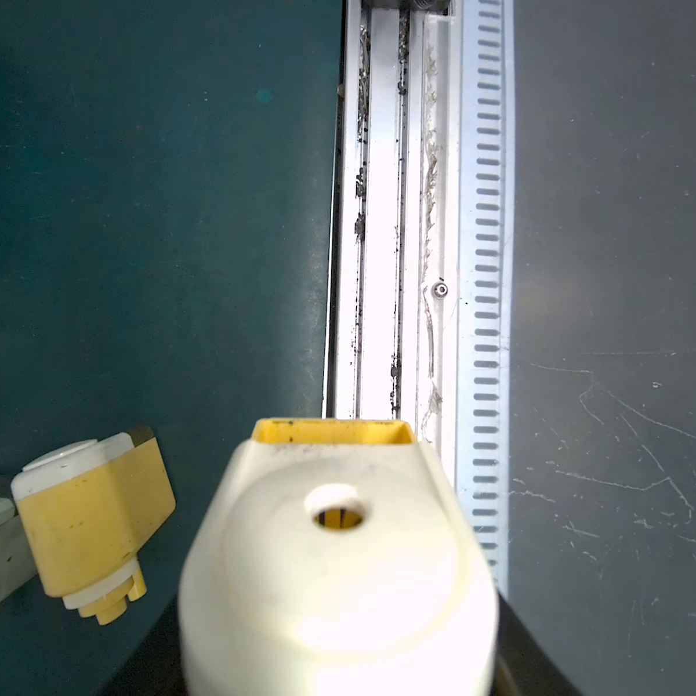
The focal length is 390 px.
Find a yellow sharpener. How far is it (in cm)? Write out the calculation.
Location: (94, 496)
Endpoints: (76, 442), (127, 599)
Size in pixels = sqrt((127 - 76)^2 + (599 - 442)^2) = 165 px
Real size: about 8.1 cm
Depth = focal length * real size / size in pixels = 390 * 8.1 / 165 = 19.1 cm
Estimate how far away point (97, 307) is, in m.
0.28
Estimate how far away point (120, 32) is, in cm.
28.9
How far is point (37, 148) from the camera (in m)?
0.28
